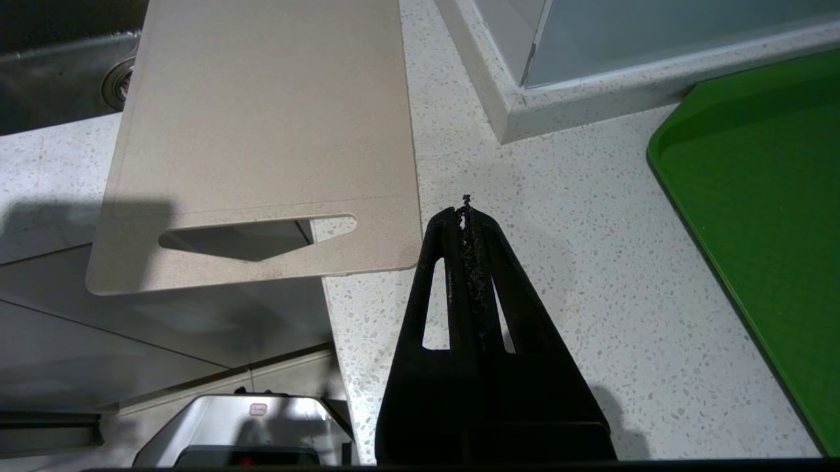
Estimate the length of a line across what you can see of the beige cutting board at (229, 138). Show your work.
True span ~ 24.0 cm
Edge pixels: (116, 148), (409, 123)
Span in the image = sqrt((409 - 116)**2 + (148 - 123)**2) = 294 px
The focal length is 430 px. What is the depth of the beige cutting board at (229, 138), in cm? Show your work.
Distance from the camera = focal length * true span / span in the image = 430 * 24.0 / 294 = 35.1 cm
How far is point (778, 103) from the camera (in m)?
0.359
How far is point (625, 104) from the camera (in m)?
0.362
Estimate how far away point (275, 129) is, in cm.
35.5
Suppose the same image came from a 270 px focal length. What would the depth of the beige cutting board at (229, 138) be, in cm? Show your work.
Distance from the camera = focal length * true span / span in the image = 270 * 24.0 / 294 = 22.0 cm
